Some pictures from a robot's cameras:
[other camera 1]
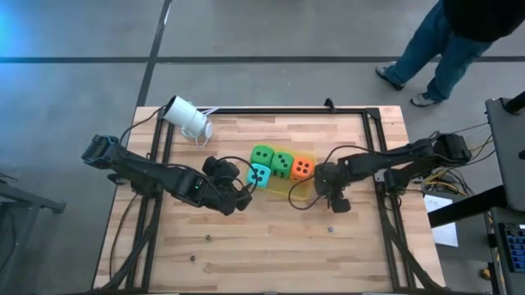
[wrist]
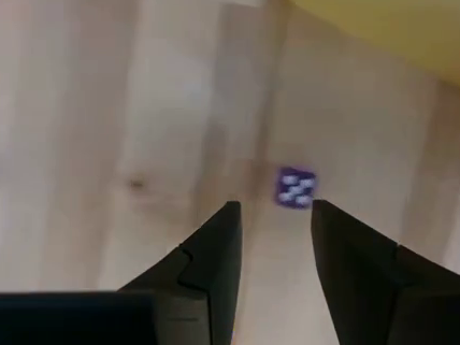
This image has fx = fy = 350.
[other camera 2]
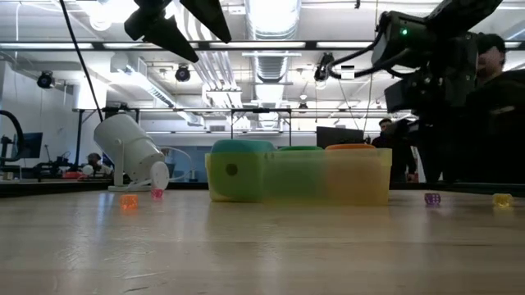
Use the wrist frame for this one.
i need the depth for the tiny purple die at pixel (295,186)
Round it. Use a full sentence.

Judging by eye, the tiny purple die at pixel (295,186) is 0.13 metres from the camera.

